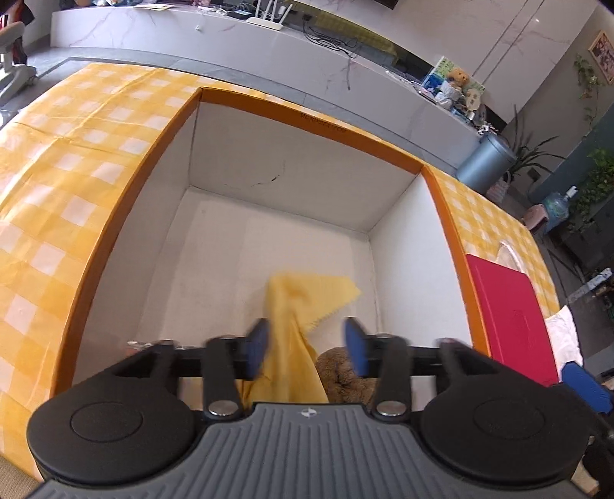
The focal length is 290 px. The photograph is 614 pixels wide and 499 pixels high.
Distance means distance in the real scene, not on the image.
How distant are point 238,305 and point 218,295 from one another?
1.8cm

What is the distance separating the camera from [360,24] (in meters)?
1.209

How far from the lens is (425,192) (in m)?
0.228

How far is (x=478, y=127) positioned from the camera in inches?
58.52

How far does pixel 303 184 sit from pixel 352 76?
1.374 meters

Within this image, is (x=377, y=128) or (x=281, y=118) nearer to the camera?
(x=281, y=118)

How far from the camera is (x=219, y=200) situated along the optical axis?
0.261 m

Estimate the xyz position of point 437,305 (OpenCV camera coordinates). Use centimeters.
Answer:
(9.3, 3.5, 19.0)

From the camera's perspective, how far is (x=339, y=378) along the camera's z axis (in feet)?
0.550

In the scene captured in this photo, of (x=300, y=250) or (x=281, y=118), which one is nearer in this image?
(x=281, y=118)

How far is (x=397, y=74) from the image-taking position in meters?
1.391

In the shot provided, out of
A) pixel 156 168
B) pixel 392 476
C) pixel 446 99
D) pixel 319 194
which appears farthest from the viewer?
pixel 446 99

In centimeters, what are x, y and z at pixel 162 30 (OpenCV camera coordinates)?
(-79.6, -124.5, 105.1)

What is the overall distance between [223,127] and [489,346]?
24.4 cm

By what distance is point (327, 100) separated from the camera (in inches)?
55.56

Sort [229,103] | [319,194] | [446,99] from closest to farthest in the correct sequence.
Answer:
[229,103] < [319,194] < [446,99]

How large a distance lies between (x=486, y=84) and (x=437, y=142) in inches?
23.24

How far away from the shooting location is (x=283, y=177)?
0.250 m

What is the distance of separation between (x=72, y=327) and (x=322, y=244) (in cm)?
23.3

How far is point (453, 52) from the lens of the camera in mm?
1226

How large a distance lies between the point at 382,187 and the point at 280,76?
140.4 centimetres

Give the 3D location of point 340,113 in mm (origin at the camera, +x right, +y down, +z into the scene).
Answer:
(177, -774, 1404)

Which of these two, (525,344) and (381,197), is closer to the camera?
(525,344)
